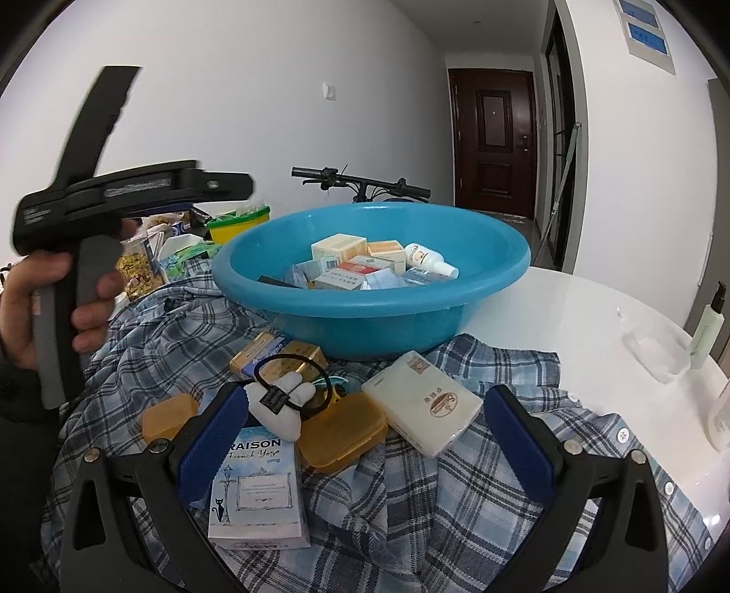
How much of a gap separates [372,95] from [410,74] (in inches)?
33.41

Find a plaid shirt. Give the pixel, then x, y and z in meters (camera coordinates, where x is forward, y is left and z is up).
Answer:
[456, 502], at (0.135, -0.057, -0.123)

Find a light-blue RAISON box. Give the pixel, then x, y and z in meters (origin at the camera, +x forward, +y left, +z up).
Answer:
(258,493), at (0.126, 0.061, -0.109)

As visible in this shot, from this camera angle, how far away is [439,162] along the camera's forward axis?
288.8 centimetres

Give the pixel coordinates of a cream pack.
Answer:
(422, 404)

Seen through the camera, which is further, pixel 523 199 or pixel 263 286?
pixel 523 199

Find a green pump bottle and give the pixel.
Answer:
[707,329]

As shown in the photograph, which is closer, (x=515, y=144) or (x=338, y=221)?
(x=338, y=221)

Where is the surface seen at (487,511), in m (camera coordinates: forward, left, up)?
(0.126, -0.076, -0.128)

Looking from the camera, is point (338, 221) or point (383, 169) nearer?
point (338, 221)

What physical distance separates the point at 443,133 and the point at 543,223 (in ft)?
5.282

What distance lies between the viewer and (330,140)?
4.072ft

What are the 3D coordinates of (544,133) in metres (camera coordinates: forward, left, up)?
(2.205, -2.012, 1.904)

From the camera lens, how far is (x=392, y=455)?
17.1cm

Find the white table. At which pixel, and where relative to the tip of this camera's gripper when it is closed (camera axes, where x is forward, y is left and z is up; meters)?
(570, 319), offset (0.154, -0.259, 0.017)

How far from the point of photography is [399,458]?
0.554ft

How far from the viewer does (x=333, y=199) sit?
1387mm

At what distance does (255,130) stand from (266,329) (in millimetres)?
921

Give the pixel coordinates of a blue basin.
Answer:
(374, 319)

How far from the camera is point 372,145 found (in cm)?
159.9

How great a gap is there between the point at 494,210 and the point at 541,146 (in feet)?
4.029

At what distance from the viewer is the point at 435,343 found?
0.781 feet

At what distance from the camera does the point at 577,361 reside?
22.4 centimetres
